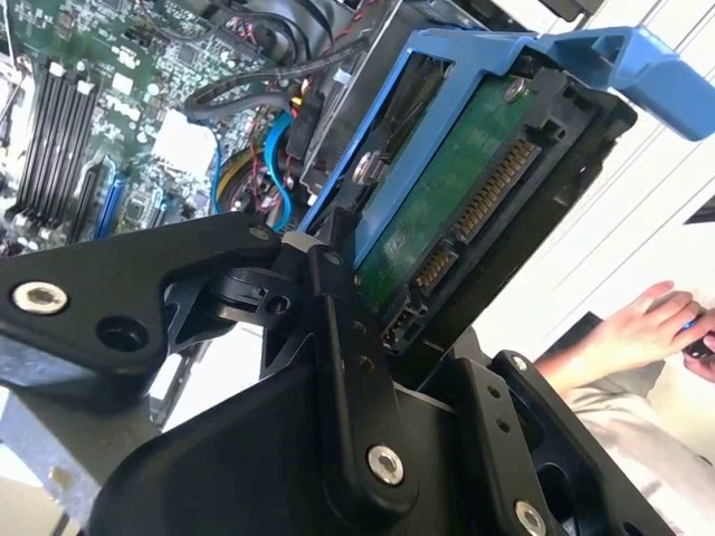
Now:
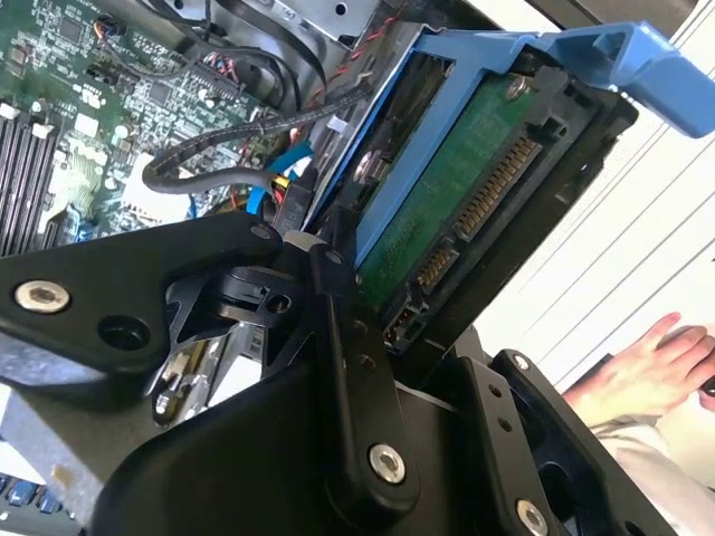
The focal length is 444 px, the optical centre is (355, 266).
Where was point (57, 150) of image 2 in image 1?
[96, 106]
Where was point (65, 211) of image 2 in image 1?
[102, 163]
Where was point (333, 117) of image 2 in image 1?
[338, 70]
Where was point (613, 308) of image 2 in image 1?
[598, 264]
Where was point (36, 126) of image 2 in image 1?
[80, 83]
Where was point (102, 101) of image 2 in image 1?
[136, 61]
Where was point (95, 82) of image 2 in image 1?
[131, 44]
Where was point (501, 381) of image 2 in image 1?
on the gripper
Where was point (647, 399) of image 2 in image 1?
[635, 360]
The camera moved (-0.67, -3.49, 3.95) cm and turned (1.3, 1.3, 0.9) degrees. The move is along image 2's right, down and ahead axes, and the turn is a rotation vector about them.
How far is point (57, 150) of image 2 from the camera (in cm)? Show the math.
Same point in image 1: (96, 106)
Lens distortion: small
Corrected for the turn = (96, 106) rotated by (-1.3, -1.3, -0.9) degrees = (82, 119)
Shift in y = 119 - 150 = -31 px
Pixels from centre = 119 - 266 = -147 px
Depth = (focal length × move down - pixels from centre × move ahead) / shift = (444 × (-3.49) - (-147) × 3.95) / (-31) = (-1549.56 - (-580.65)) / (-31) = -968.91 / (-31) = 31.3 cm
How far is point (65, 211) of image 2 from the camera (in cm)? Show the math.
Same point in image 1: (102, 163)
Lens distortion: small
Corrected for the turn = (102, 163) rotated by (-1.3, -1.3, -0.9) degrees = (88, 176)
Shift in y = 176 - 211 = -35 px
Pixels from centre = 176 - 266 = -90 px
Depth = (focal length × move down - pixels from centre × move ahead) / shift = (444 × (-3.49) - (-90) × 3.95) / (-35) = (-1549.56 - (-355.5)) / (-35) = -1194.06 / (-35) = 34.1 cm
